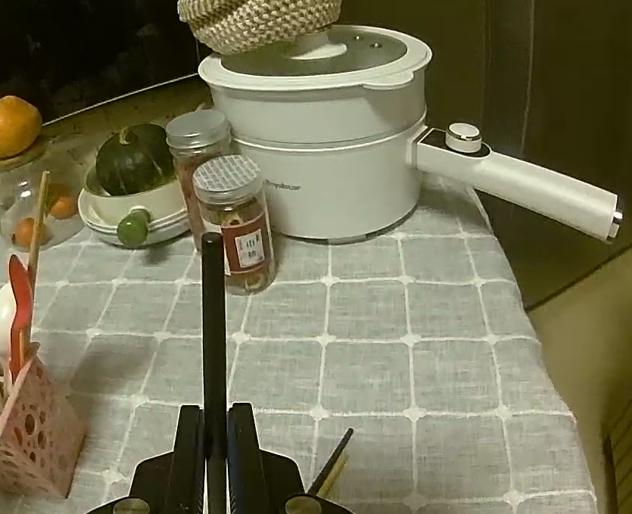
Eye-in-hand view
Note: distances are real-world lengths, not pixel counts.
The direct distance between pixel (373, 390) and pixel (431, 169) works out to 0.21 meters.
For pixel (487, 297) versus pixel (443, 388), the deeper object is pixel (487, 297).
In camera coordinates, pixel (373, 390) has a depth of 0.35 meters.
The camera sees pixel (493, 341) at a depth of 0.37 meters.
